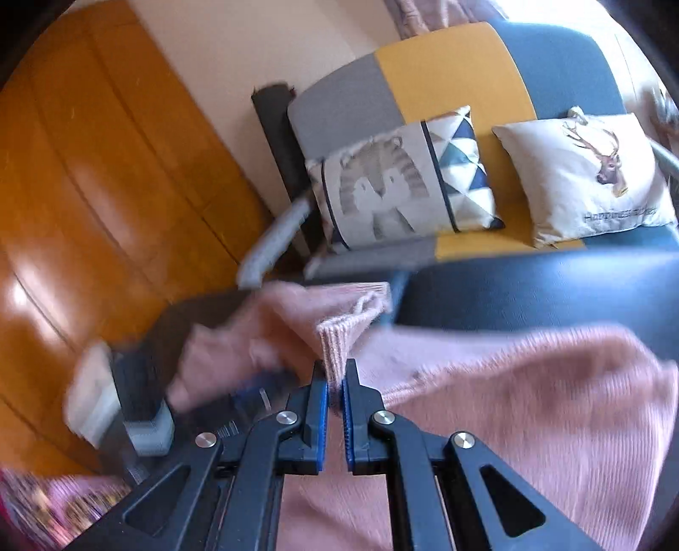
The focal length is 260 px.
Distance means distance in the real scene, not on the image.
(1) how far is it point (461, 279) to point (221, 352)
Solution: Measured in 3D, the distance from point (461, 279) to point (221, 352) is 0.299 m.
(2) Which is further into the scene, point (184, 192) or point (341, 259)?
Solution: Of point (184, 192) and point (341, 259), the one with the larger depth is point (184, 192).
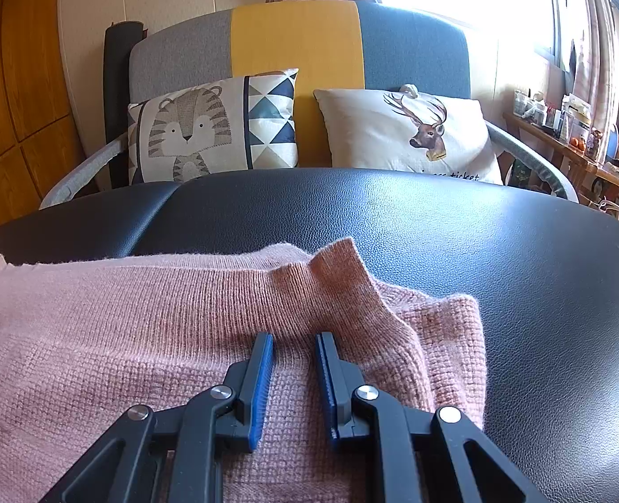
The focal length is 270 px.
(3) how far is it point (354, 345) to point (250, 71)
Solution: Measured in 3D, the distance from point (354, 345) to point (250, 71) is 0.795 m.
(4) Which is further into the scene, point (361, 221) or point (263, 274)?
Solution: Of point (361, 221) and point (263, 274), the one with the larger depth is point (361, 221).
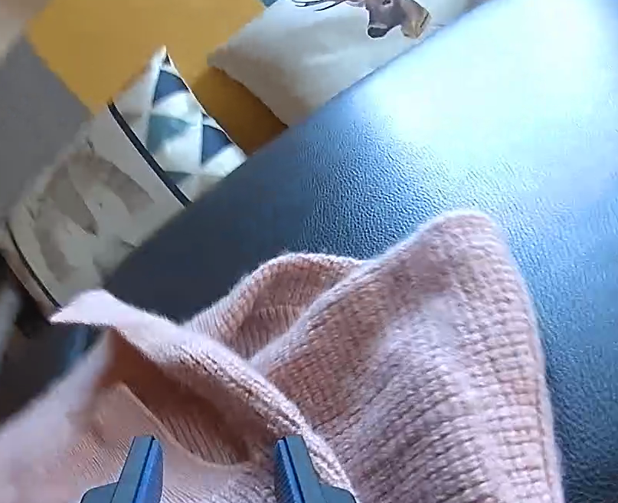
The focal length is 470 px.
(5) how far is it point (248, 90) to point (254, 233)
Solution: Measured in 3D, the distance from point (248, 90) to point (254, 233) is 0.573 m.
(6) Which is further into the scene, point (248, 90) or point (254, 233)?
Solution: Of point (248, 90) and point (254, 233), the one with the larger depth is point (248, 90).
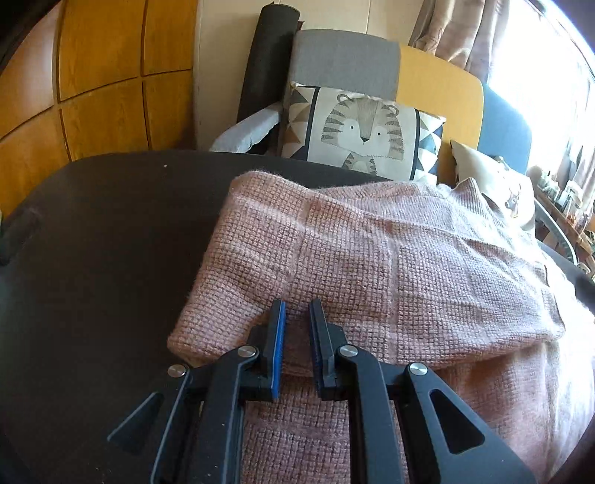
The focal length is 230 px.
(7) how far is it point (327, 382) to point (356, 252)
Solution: Measured in 3D, the distance from point (327, 382) to point (356, 252) is 0.098 m.
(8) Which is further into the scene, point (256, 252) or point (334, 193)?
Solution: Of point (256, 252) and point (334, 193), the one with the larger depth is point (334, 193).
